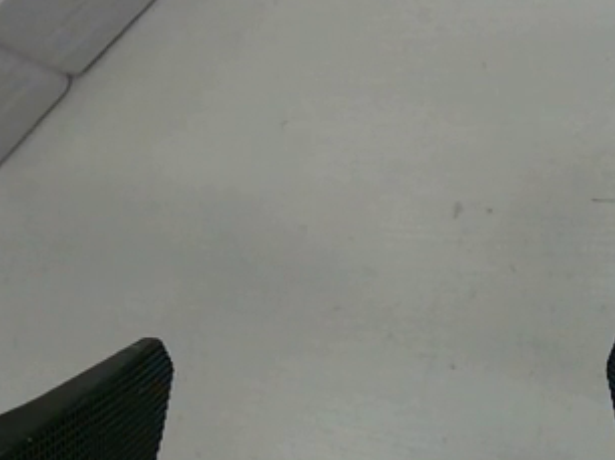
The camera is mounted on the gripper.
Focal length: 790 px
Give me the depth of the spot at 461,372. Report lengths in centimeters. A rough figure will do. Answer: 33 centimeters.
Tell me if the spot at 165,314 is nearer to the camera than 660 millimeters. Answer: Yes.
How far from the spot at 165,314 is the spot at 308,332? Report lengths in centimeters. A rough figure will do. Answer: 8 centimeters.
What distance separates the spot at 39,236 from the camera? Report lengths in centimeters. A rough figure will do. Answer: 46 centimeters.
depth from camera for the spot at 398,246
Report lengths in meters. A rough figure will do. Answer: 0.35 meters.
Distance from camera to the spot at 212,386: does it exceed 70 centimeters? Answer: No.
